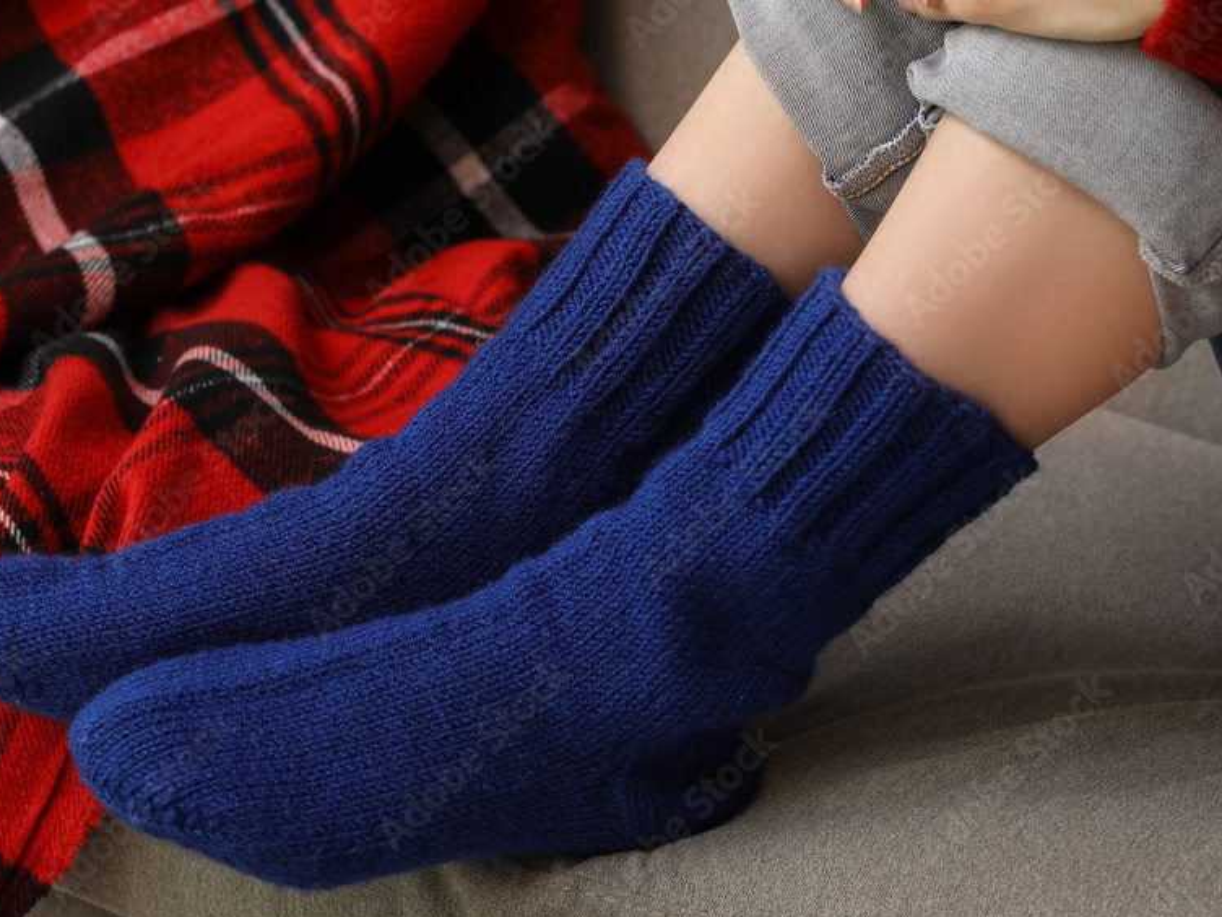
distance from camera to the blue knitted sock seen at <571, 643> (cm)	66.6
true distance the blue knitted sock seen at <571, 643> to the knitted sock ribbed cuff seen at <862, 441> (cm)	12.4
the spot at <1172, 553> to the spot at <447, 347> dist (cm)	35.9
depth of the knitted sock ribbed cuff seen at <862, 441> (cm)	62.6
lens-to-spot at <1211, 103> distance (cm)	58.8
